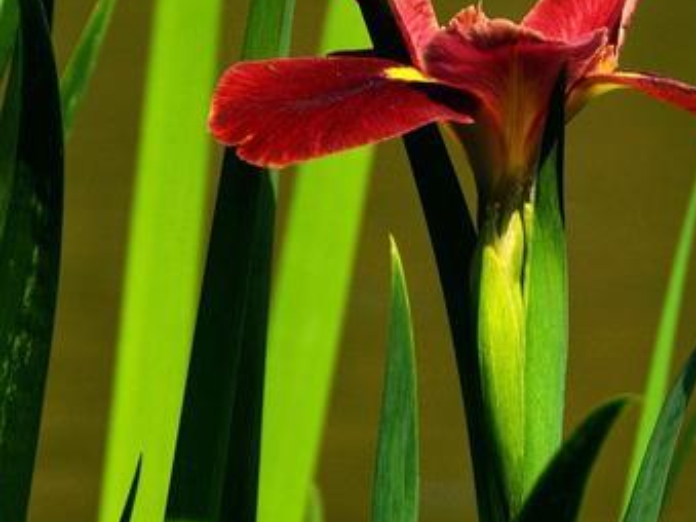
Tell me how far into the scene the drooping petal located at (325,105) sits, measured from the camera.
about 54.1 centimetres
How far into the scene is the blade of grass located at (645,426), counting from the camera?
about 71.6 centimetres
